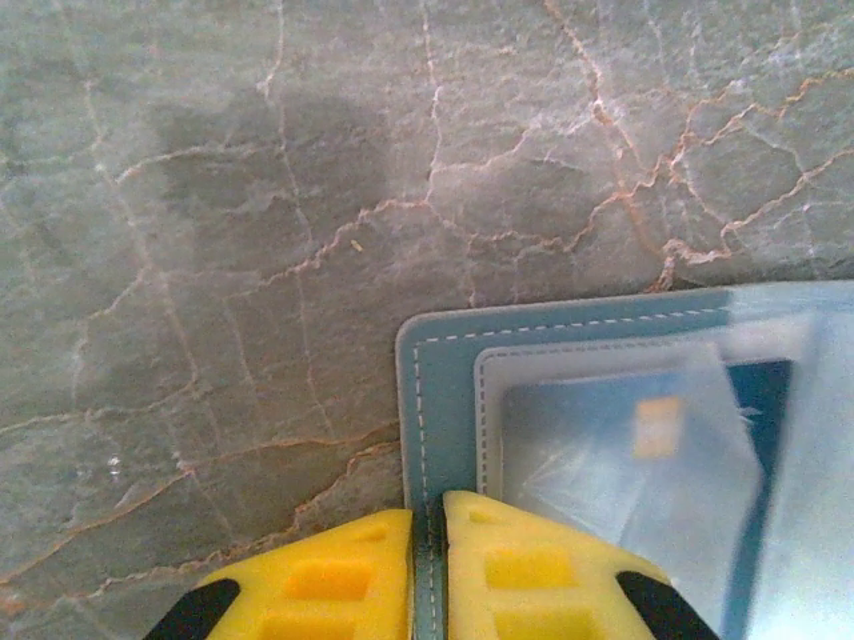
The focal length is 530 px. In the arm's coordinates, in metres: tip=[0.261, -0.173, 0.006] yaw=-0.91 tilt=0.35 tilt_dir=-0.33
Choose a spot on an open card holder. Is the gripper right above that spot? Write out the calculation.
Open card holder: at (447, 387)
Spot straight below the gripper: (427, 515)
Gap right in the picture ≈ 0.004 m
Gap up in the picture ≈ 0.025 m
Picture right, in the arm's axes = (cos(yaw), sin(yaw)) = (cos(-0.91), sin(-0.91)) = (0.614, -0.790)
Picture up, in the arm's axes = (-sin(yaw), cos(yaw)) = (0.790, 0.614)
Move = gap right * picture right + gap up * picture up = 0.004 * (0.614, -0.790) + 0.025 * (0.790, 0.614) = (0.022, 0.012) m
Target = tip + move = (0.261, -0.173) + (0.022, 0.012) = (0.283, -0.161) m
Length of the move = sqrt(0.022^2 + 0.012^2) = 0.025 m
Lined up (within 0.02 m)? 0.025 >= 0.02, so no
